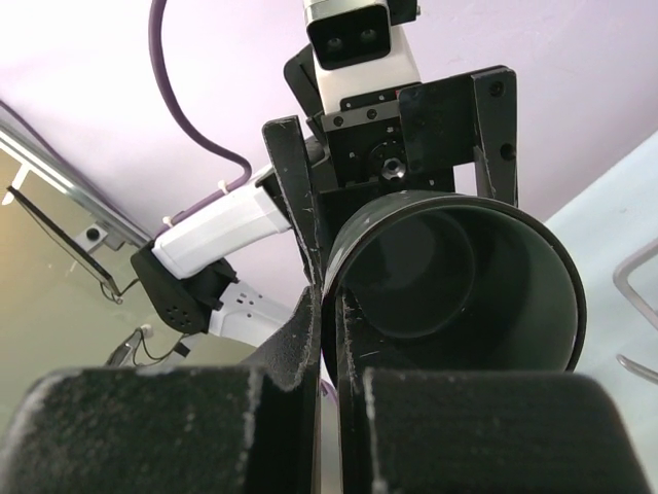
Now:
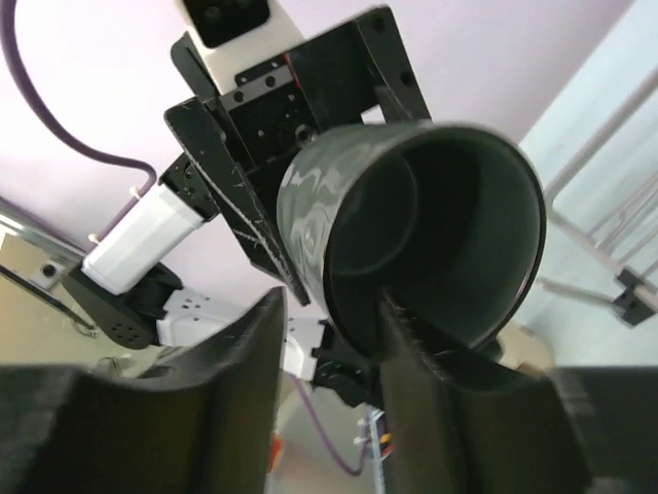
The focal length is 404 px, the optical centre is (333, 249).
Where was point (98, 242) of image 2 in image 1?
[171, 225]
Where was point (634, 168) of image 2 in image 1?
out of view
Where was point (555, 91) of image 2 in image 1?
[622, 146]
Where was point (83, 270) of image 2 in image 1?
[153, 250]
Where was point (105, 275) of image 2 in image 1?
[174, 259]
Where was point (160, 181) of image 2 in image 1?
[259, 183]
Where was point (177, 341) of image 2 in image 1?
[224, 332]
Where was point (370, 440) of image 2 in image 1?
hidden
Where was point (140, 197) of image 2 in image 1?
[227, 191]
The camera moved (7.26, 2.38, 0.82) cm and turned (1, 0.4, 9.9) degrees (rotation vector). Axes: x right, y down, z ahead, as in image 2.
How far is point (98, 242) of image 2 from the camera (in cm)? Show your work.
Same point in image 1: (171, 225)
Lens distortion: small
With the camera's turn undone = (171, 225) rotated by (-1, -0.4, -9.9) degrees = (167, 260)
Parallax in x = 167 - 98 = 69 px
Pixels from centre = 167 - 333 = -166 px
Depth = (focal length * move right - pixels from centre * move ahead) / parallax = (404 * 7.26 - (-166) * 0.82) / 69 = (2933.04 - (-136.12)) / 69 = 3069.16 / 69 = 44.5 cm
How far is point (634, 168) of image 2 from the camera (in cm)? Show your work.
Same point in image 1: out of view, so can't triangulate
Estimated depth ≈ 39.8 cm
